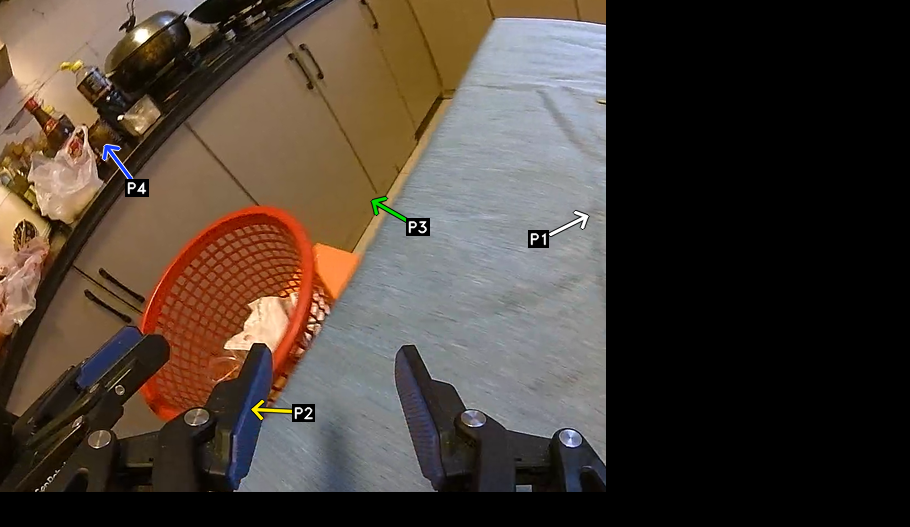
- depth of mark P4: 802mm
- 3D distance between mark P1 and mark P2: 207mm
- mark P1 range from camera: 151mm
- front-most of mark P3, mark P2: mark P2
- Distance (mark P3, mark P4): 935mm
